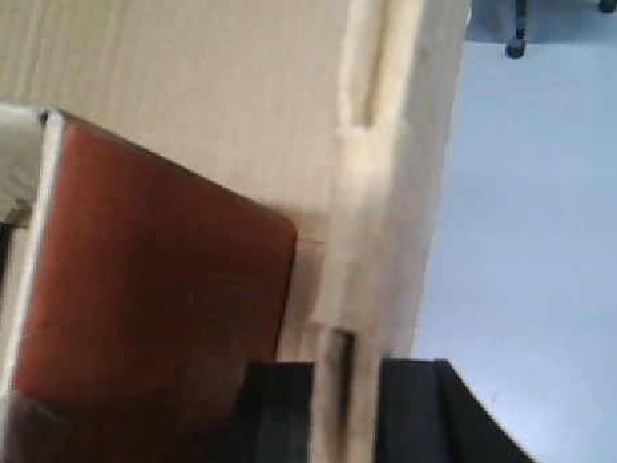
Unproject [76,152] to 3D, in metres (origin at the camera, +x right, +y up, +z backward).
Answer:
(-0.049, 0.017, -0.142)

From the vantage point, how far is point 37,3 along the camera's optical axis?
0.32 meters

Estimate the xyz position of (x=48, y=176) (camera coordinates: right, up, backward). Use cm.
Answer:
(-5.3, 1.1, -14.0)

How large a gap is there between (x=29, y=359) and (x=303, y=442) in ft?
0.23

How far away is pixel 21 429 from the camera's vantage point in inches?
5.28

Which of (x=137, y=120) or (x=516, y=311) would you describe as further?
(x=516, y=311)

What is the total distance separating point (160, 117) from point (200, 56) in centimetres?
3.3

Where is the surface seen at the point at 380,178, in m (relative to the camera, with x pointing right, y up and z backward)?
(0.011, 0.008, -0.096)

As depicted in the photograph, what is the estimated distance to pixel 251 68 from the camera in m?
0.29

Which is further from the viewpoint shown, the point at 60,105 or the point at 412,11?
the point at 60,105

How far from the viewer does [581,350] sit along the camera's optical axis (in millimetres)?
1038

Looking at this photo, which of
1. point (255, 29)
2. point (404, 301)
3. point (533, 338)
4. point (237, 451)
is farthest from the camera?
point (533, 338)

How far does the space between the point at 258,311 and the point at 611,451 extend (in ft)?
3.15

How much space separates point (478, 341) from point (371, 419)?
1.03 meters

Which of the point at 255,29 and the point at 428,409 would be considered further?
the point at 255,29

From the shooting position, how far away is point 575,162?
108.5 centimetres

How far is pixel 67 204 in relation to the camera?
14.2 centimetres

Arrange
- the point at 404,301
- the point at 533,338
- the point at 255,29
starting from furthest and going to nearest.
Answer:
the point at 533,338
the point at 255,29
the point at 404,301

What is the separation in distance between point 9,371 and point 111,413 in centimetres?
3.7

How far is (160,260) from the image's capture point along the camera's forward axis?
17.6 cm

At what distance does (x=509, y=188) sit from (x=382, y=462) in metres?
1.07

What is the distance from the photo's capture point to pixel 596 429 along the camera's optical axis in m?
1.02

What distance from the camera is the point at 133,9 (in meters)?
0.31
